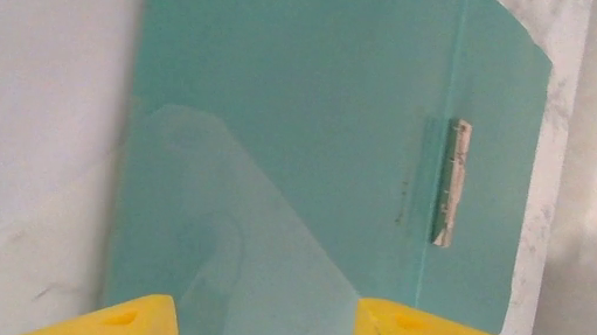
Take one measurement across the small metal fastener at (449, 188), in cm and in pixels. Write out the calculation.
Actual size ≈ 10.1 cm
Edge pixels: (440, 246), (461, 120)
Apparent size = √((461 − 440)² + (246 − 120)²) = 128 px
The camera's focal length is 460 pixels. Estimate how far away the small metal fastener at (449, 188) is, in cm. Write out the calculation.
Depth = focal length × actual size ÷ apparent size = 460 × 10.1 ÷ 128 = 36.3 cm
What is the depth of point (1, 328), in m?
0.152
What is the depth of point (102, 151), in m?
0.167
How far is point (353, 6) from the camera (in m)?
0.254
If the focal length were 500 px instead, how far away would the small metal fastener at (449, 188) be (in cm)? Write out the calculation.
Depth = focal length × actual size ÷ apparent size = 500 × 10.1 ÷ 128 = 39.5 cm
